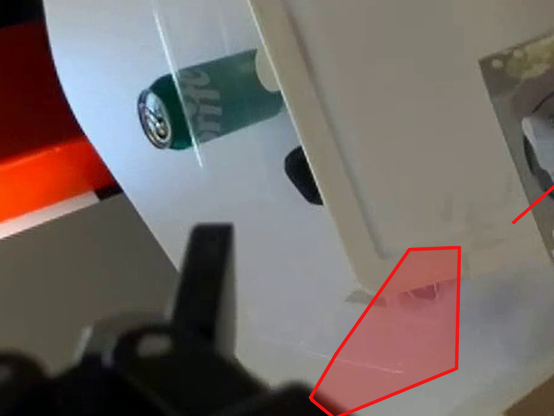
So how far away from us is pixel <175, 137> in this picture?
800 mm.
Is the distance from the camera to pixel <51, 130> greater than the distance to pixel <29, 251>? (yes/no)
Yes.
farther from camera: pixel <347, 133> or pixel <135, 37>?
Pixel <135, 37>.
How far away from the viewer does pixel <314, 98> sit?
577 mm.
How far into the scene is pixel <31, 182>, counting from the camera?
4245 mm.
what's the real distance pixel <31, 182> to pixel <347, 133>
3858 mm.
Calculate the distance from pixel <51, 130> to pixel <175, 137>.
3589 mm.
